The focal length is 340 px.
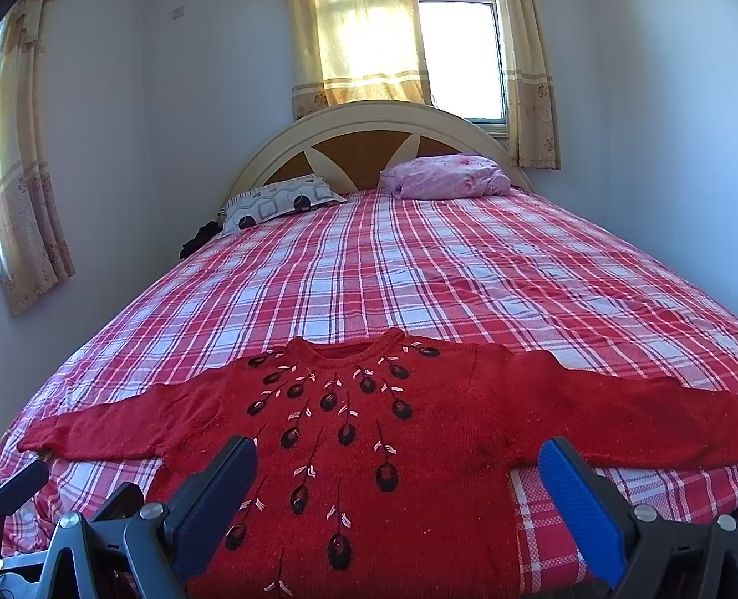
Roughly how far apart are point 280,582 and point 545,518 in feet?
0.683

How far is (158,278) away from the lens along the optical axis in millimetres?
1951

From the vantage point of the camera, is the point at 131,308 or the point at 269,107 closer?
the point at 131,308

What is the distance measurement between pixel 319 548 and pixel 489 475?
0.485 feet

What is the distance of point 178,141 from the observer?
6.018 ft

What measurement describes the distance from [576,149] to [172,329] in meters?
2.245

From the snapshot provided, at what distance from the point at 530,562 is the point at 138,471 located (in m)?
0.386

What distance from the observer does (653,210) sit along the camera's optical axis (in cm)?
134.6

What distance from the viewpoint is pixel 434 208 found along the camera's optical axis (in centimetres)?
125.2

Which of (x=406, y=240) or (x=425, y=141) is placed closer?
(x=406, y=240)

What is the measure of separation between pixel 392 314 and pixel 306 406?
244 millimetres

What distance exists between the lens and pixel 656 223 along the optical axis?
53.02 inches

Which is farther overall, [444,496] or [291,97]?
[291,97]

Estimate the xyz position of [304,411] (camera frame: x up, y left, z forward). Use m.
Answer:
(-0.117, 0.069, 0.341)

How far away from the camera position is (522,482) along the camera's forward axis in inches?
8.94

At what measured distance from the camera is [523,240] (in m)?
0.831

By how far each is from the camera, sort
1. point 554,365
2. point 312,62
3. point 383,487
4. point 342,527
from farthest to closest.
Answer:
point 312,62 → point 554,365 → point 383,487 → point 342,527

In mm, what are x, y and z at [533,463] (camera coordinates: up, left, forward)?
(-136, -138, 238)

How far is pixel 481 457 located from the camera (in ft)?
0.826

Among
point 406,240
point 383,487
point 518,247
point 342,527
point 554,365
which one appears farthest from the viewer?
point 406,240

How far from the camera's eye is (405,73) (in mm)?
1650

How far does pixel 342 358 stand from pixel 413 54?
190.4cm

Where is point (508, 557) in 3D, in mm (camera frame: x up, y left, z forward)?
(-180, -96, 173)
